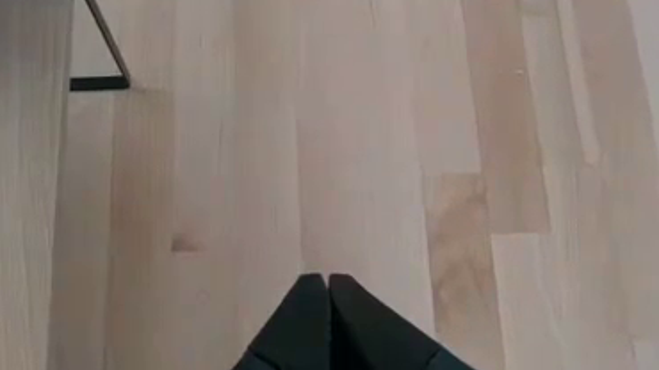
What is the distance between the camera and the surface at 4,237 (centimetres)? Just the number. 25.9
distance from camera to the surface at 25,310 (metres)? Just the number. 0.251
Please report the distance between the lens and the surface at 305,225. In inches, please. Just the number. 16.9
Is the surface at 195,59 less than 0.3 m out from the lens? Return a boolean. false
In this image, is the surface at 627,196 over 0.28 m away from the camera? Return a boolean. true
